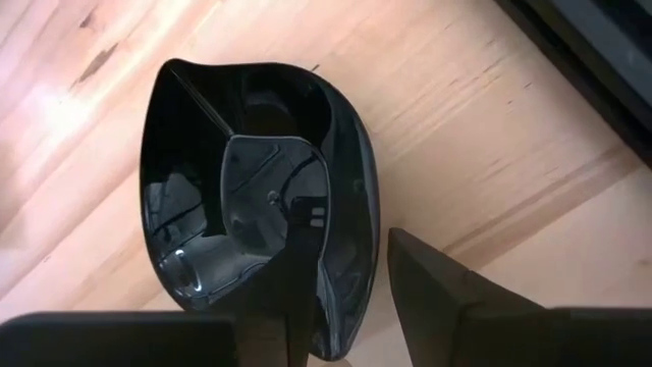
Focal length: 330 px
**Would the test x < width / 2 evaluate to true for the black rail at column 601, row 61?**
no

**After the wrist spins the camera 360 degrees about its viewing axis, where does the black rail at column 601, row 61 appear, right or left?**
right

